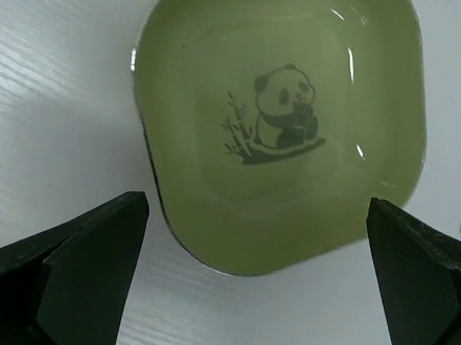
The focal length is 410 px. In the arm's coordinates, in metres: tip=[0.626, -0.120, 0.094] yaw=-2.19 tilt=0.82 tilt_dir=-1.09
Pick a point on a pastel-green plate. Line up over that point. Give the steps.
Pastel-green plate: at (278, 72)
Going straight down, the gripper lands at: (204, 172)
Gap right in the picture ≈ 0.041 m
Gap up in the picture ≈ 0.050 m
Picture right, in the arm's axes = (cos(yaw), sin(yaw)) = (cos(-2.19), sin(-2.19)) = (-0.580, -0.814)
Picture up, in the arm's axes = (-sin(yaw), cos(yaw)) = (0.814, -0.580)
Move = gap right × picture right + gap up × picture up = 0.041 × (-0.580, -0.814) + 0.050 × (0.814, -0.580) = (0.017, -0.062) m
New position = tip + move = (0.626, -0.120) + (0.017, -0.062) = (0.643, -0.182) m
Length of the move = √(0.017² + (-0.062)²) = 0.064 m
Lined up before moving (within 0.02 m)? 0.064 ≥ 0.02, so no
